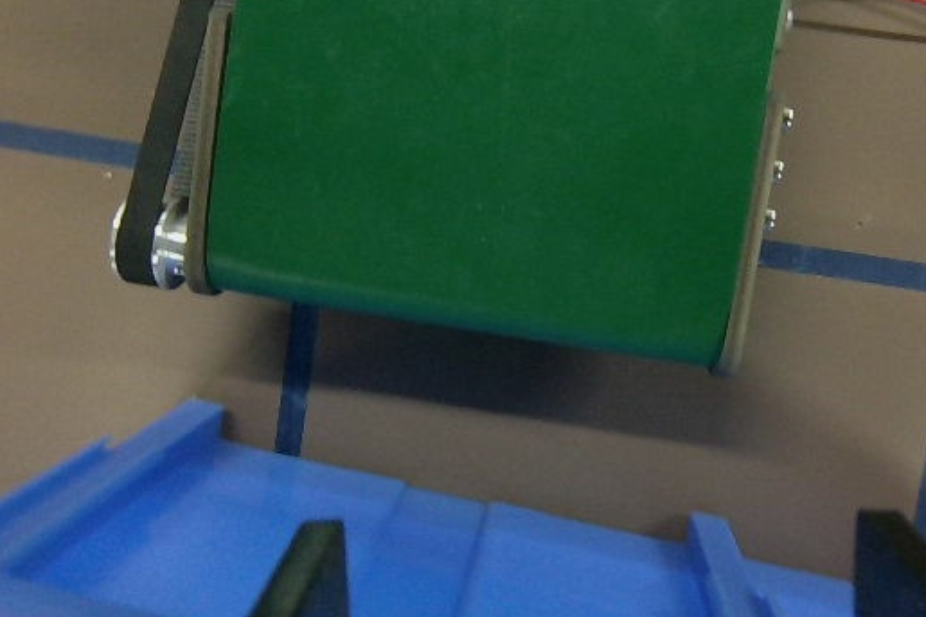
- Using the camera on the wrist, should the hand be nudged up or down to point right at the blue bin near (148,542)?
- down
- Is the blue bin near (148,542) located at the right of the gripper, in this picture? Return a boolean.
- false
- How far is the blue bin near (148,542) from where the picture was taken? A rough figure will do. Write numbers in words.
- twenty-three centimetres
